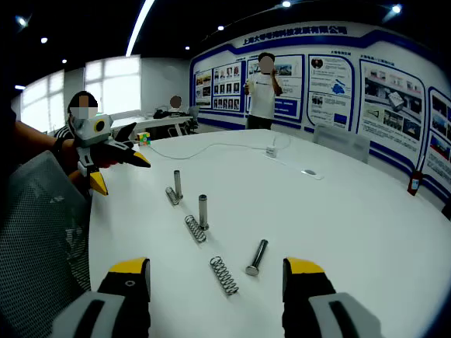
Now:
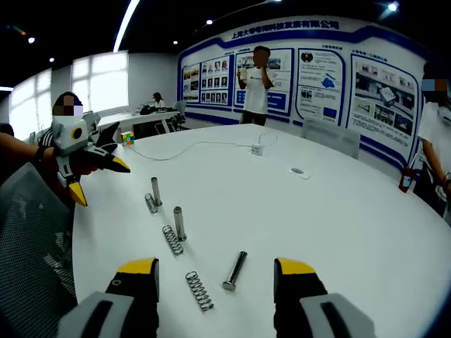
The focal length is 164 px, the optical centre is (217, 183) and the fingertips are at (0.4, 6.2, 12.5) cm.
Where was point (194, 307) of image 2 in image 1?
[218, 291]
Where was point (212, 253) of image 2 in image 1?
[234, 241]
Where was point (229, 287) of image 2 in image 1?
[252, 272]
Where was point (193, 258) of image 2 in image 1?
[216, 245]
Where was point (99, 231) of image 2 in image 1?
[117, 221]
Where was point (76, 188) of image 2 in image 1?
[97, 177]
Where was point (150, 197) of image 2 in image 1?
[171, 191]
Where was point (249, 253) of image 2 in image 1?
[269, 241]
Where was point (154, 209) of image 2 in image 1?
[176, 201]
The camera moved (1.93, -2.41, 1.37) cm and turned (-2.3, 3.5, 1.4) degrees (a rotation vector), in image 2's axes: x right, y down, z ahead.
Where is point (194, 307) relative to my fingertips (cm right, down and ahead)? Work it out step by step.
Same point in image 1: (218, 291)
Lens distortion: too large to triangulate
Depth: about 14.5 cm
Right of the camera: about -2.6 cm
Down from the camera: about 13.9 cm
Offset = (right, down, depth) - fingertips = (-2.6, 13.9, 14.5) - (0.4, 6.2, 12.5) = (-3.0, 7.7, 2.0) cm
Would closing now pinch that exact spot? no
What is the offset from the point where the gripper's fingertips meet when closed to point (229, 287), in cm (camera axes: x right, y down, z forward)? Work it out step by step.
Same point in image 1: (252, 272)
Lens distortion: too large to triangulate
Depth: about 16.4 cm
Right of the camera: about 1.4 cm
Down from the camera: about 12.2 cm
Offset = (right, down, depth) - fingertips = (1.4, 12.2, 16.4) - (0.4, 6.2, 12.5) = (1.0, 6.0, 3.9) cm
Would closing now pinch that exact spot? no
